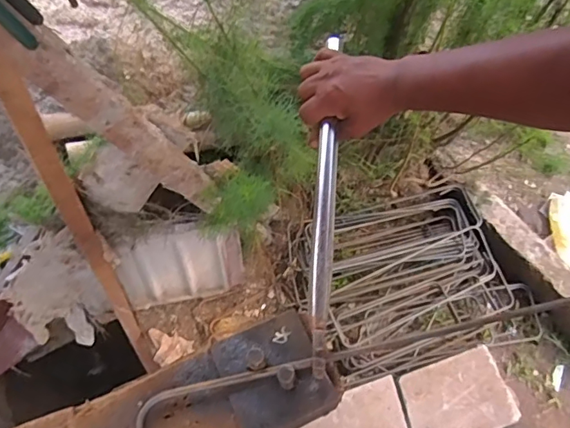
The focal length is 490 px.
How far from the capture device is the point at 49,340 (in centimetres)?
130.2

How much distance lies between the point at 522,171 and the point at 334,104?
118.5 centimetres

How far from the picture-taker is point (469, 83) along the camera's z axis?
446 mm

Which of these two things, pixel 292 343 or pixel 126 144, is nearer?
pixel 292 343

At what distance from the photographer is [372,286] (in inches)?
53.73

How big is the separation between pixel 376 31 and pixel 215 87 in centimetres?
33.2

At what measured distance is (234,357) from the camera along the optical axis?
0.46 m

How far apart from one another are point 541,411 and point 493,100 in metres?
1.09

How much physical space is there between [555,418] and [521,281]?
0.36 m

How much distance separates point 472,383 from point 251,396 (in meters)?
0.93

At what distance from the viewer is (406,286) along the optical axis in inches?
53.75

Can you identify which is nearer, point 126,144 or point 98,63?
point 126,144

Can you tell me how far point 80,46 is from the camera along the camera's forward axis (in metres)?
1.12

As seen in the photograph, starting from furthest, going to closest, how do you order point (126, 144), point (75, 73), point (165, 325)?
point (165, 325), point (126, 144), point (75, 73)

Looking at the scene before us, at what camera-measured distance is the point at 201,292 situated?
1374 millimetres

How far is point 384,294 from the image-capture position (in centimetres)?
136.5

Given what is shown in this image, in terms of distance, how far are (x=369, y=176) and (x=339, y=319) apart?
0.41m

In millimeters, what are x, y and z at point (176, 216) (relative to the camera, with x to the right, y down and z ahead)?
(-239, 6, 1123)

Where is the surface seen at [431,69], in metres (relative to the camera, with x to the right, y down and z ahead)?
(0.145, -0.142, 0.472)

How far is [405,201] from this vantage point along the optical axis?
140.8 cm

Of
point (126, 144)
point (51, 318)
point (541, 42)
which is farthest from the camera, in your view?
point (51, 318)

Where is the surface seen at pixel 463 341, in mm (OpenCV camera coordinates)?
(499, 354, 1312)

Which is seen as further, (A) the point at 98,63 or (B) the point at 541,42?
(A) the point at 98,63
